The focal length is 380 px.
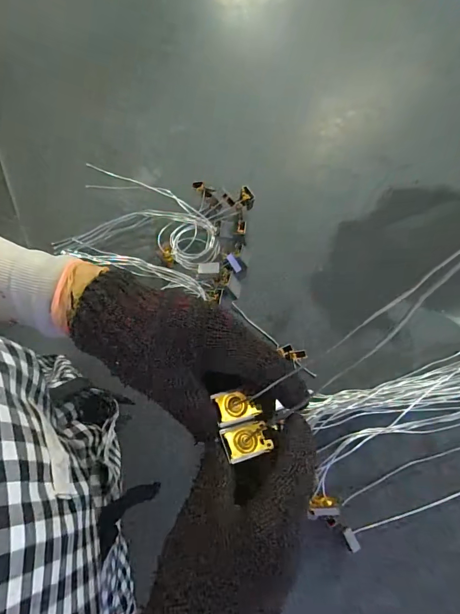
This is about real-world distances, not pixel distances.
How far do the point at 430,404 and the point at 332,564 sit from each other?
0.793ft

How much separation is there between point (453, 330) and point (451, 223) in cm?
17.6

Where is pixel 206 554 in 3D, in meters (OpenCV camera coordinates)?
(-0.015, 0.157, 0.243)

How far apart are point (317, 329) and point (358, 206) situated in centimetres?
23.0

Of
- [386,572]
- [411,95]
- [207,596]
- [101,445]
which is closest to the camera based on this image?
[207,596]

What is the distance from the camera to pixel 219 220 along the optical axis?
2.035 ft

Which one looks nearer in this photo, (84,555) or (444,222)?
(84,555)

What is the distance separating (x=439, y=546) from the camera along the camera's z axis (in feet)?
1.609

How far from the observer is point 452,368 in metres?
0.530

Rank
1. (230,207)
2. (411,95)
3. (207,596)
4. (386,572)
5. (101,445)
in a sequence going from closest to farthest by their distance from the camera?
1. (207,596)
2. (101,445)
3. (386,572)
4. (230,207)
5. (411,95)

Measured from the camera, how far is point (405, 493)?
0.503m

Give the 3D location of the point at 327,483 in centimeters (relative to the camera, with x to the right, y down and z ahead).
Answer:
(12.8, 23.2, 50.4)

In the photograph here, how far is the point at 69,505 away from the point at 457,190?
2.326 ft

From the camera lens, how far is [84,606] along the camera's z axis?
9.13 inches

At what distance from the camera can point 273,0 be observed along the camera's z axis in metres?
0.802

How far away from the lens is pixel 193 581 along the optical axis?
0.233 meters

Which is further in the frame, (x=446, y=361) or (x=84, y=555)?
(x=446, y=361)

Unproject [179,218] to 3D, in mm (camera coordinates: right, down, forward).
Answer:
(-83, -143, 624)

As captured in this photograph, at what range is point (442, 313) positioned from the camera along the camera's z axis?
0.586 metres

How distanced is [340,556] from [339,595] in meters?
0.042

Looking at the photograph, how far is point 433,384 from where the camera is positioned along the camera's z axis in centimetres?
52.3

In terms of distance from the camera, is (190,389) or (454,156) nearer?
(190,389)
